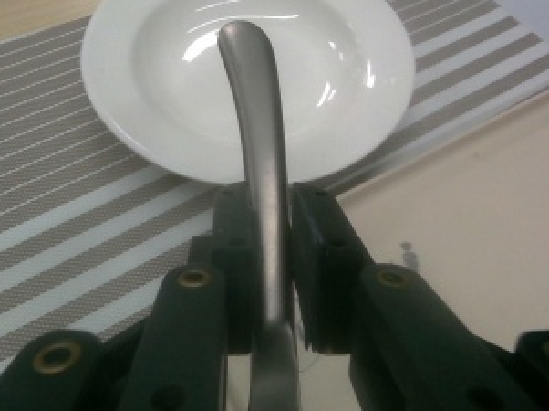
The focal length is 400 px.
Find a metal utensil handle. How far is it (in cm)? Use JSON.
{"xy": [243, 41], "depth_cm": 11.8}
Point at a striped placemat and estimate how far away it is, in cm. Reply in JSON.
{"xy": [64, 223], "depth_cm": 22.4}
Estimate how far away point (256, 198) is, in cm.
9.5
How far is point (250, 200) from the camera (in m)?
0.096
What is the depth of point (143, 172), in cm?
24.3
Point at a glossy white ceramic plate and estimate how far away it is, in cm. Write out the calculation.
Position in the image: (152, 63)
Endpoints: (84, 78), (413, 78)
Apparent size = 413 − 84 = 329 px
Physical size ≈ 19.9 cm
Distance = focal length × physical size ÷ apparent size = 400 × 19.9 ÷ 329 = 24.2 cm
